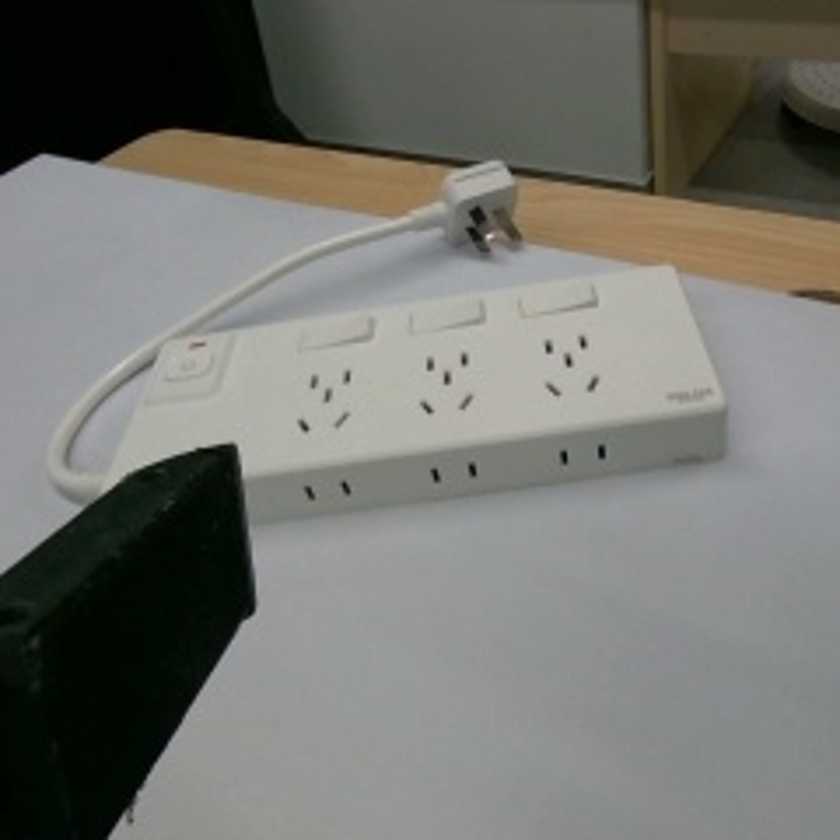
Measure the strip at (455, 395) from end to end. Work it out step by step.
Physical size ≈ 20.9 cm
Edge pixels: (123, 443), (709, 359)
Apparent size = √((709 − 123)² + (443 − 359)²) = 592 px
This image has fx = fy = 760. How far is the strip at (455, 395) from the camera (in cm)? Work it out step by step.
Depth = focal length × physical size ÷ apparent size = 760 × 20.9 ÷ 592 = 26.8 cm
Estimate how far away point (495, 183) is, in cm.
35.8
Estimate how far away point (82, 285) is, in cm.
40.8
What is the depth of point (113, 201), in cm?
48.1
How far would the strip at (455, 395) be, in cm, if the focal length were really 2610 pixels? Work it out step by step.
Depth = focal length × physical size ÷ apparent size = 2610 × 20.9 ÷ 592 = 92.1 cm
